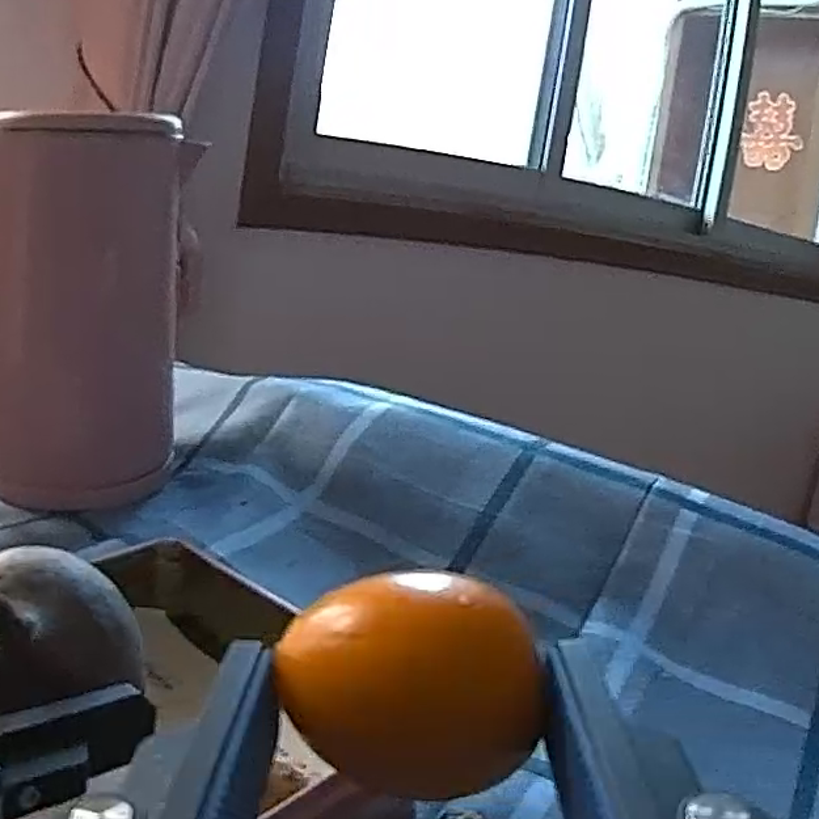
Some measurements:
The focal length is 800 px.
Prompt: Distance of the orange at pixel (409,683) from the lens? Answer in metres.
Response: 0.103

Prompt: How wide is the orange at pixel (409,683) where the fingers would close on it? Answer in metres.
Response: 0.037

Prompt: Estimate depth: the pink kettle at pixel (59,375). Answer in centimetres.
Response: 42.1

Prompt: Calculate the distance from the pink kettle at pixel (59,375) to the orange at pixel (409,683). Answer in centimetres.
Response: 38.1

